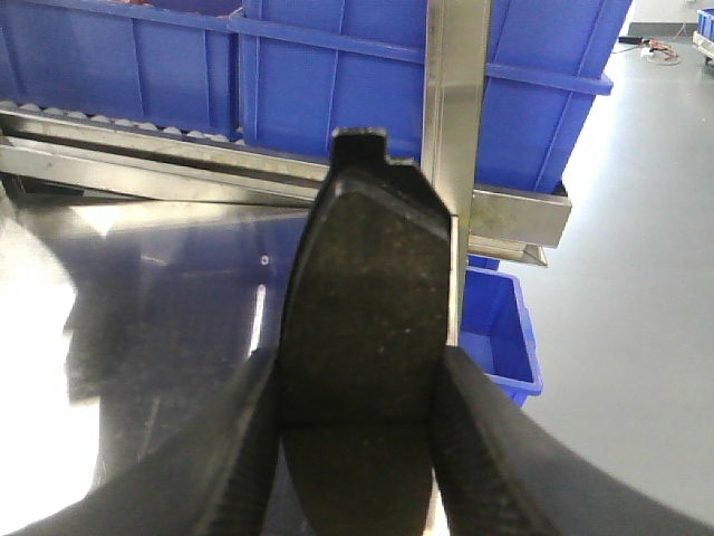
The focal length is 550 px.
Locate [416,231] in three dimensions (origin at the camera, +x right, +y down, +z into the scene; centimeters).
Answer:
(1.2, -0.4, 10.7)

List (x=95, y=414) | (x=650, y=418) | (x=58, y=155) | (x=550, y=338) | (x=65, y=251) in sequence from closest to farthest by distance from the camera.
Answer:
(x=95, y=414), (x=65, y=251), (x=58, y=155), (x=650, y=418), (x=550, y=338)

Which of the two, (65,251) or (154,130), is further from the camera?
(154,130)

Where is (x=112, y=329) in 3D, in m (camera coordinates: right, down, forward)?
(-0.225, 0.074, 0.510)

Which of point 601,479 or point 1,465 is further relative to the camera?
point 1,465

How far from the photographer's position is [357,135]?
11.1 cm

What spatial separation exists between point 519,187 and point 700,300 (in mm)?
1161

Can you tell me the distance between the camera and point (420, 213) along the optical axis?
0.108 meters

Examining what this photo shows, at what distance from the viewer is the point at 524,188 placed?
0.755 meters

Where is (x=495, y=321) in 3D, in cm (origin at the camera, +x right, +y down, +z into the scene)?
(34.4, 17.4, 135.5)

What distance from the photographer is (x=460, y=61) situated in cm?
58.1

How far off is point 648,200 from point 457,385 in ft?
7.539

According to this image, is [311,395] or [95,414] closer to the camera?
[311,395]

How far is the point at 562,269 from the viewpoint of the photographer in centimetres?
173.4

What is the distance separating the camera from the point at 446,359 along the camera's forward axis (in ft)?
0.366

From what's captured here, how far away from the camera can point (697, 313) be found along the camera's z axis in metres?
1.548

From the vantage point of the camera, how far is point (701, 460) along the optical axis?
45.34 inches

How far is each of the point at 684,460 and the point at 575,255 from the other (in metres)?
0.785

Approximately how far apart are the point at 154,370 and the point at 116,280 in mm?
149

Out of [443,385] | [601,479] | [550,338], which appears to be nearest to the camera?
[601,479]

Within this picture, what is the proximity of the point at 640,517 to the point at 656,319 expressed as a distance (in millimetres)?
1674

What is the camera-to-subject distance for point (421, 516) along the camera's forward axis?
4.86 inches

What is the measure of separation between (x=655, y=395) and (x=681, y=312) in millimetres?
369
